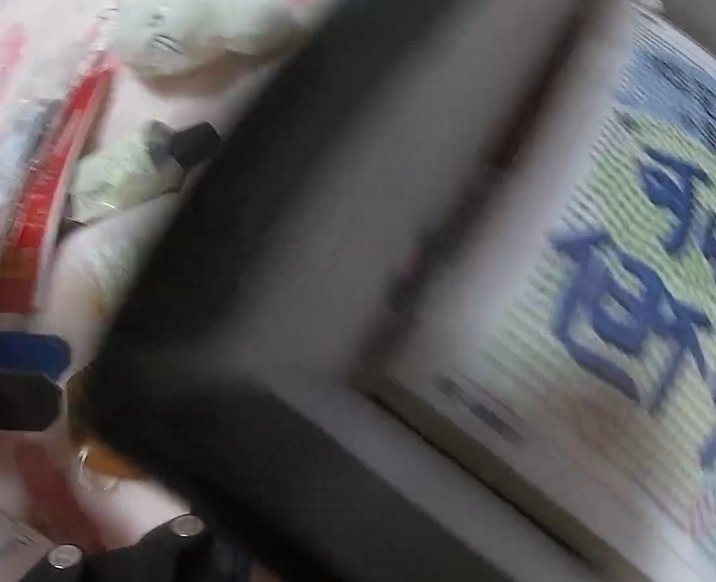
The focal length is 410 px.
the spot at pixel (113, 540) → the spot at pixel (612, 129) length (centimetres) ... 20
the spot at pixel (101, 21) observed depth (centimetres) ... 18
closer to camera (the spot at pixel (16, 442) vs the spot at pixel (612, 129)) ... spot at pixel (612, 129)
